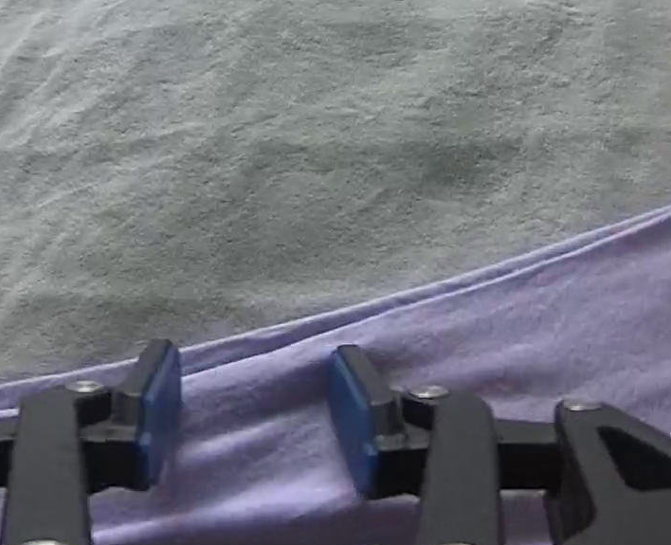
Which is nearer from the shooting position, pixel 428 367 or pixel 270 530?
pixel 270 530

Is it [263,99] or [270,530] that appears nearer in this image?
[270,530]

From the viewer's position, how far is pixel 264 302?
7.38 inches

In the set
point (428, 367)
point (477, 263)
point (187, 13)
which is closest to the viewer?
point (428, 367)

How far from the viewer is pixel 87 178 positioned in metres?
0.22

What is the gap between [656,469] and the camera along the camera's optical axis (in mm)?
80

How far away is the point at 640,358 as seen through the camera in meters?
0.16

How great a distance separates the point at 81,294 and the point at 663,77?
20.4cm

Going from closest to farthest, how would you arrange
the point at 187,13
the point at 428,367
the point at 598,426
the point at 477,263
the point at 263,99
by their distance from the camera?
the point at 598,426 → the point at 428,367 → the point at 477,263 → the point at 263,99 → the point at 187,13

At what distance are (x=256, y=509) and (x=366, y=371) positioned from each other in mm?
48

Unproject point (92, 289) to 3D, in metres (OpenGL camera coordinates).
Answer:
(-0.068, -0.006, -0.192)

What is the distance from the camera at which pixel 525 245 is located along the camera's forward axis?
191 mm

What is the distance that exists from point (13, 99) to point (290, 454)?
17.9 cm

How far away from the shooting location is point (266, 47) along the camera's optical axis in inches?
9.71

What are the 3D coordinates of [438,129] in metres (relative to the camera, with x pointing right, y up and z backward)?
(0.033, 0.044, -0.218)

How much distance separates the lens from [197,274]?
7.62 inches

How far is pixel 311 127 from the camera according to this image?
0.729ft

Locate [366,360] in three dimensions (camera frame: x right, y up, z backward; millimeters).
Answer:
(6, -17, -132)

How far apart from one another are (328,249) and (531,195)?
0.201ft

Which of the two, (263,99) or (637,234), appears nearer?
(637,234)

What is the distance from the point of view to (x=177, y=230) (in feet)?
0.66

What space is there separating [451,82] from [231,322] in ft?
0.36

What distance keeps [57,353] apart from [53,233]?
0.04 m
